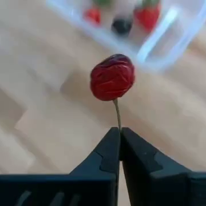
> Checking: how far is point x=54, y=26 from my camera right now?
261 millimetres.
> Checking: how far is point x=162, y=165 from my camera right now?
63 millimetres.
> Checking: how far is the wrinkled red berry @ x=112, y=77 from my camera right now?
108 millimetres.
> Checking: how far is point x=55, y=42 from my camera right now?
256 millimetres.
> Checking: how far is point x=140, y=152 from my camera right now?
73 millimetres.
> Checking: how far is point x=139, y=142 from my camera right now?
84 millimetres.
